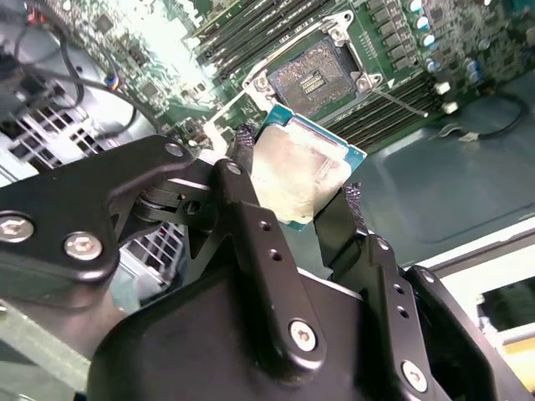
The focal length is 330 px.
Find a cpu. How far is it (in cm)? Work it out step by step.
Pixel: (297, 170)
Endpoints: (253, 145), (334, 193)
Size in pixels = sqrt((334 - 253)^2 + (193 - 145)^2) = 94 px
Real size ≈ 4.2 cm
Distance from the camera = focal length * real size / size in pixels = 330 * 4.2 / 94 = 14.7 cm
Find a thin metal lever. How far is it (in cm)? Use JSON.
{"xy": [400, 104], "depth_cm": 28.7}
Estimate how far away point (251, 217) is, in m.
0.087
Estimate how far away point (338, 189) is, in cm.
14.8
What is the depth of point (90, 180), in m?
0.076
